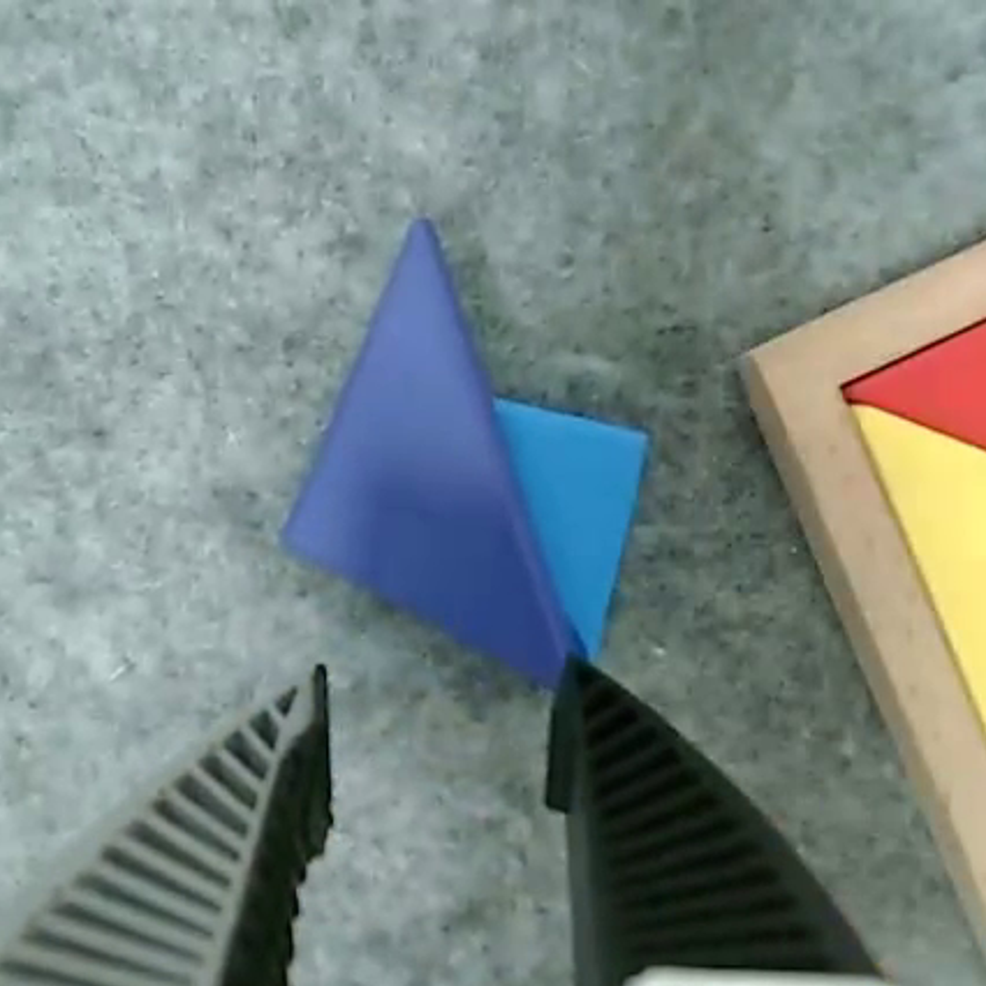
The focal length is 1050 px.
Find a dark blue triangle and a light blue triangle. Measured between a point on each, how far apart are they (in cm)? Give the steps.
Dark blue triangle: at (410, 508), depth ≈ 14.0 cm
Light blue triangle: at (579, 468), depth ≈ 14.3 cm
Offset across the image ≈ 2.4 cm
Depth offset = 14.3 − 14.0 = 0.3 cm
Total distance = √(offset across the image² + depth offset²) = √(2.4² + 0.3²) = 2.4 cm
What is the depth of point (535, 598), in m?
0.140
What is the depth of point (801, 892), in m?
0.090
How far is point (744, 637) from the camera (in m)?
0.161
